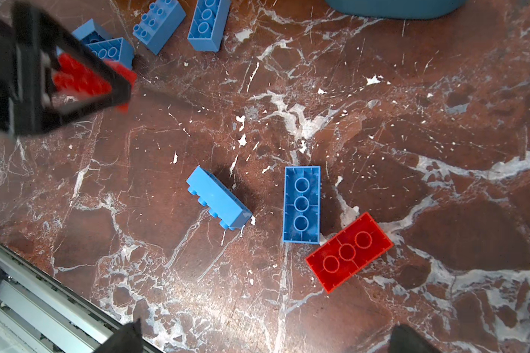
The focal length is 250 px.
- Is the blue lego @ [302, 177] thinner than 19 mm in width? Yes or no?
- no
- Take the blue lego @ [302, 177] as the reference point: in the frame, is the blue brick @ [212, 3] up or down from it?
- up
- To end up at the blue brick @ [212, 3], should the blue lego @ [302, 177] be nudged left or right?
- left
